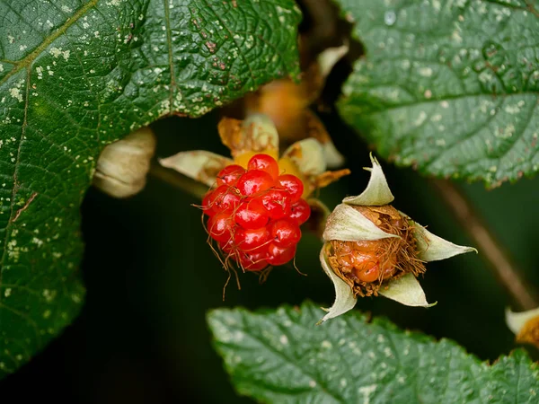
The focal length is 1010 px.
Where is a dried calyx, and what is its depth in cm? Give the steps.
Position in the image: (377, 249)
Opposite edges: (372, 157), (401, 303)
Size in pixels = √((401 - 372)² + (303 - 157)²) = 149 px
Real size ≈ 1.8 cm
Depth = focal length × real size / size in pixels = 1010 × 1.8 / 149 = 12.2 cm
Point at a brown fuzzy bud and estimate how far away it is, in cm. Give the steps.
Position in the image: (125, 164)
Opposite edges: (104, 192), (151, 129)
Size in pixels = √((151 - 104)² + (192 - 129)²) = 79 px
Real size ≈ 1.1 cm
Depth = focal length × real size / size in pixels = 1010 × 1.1 / 79 = 14.1 cm
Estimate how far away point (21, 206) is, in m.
0.131
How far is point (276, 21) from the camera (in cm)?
13.6
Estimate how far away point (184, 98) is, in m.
0.133
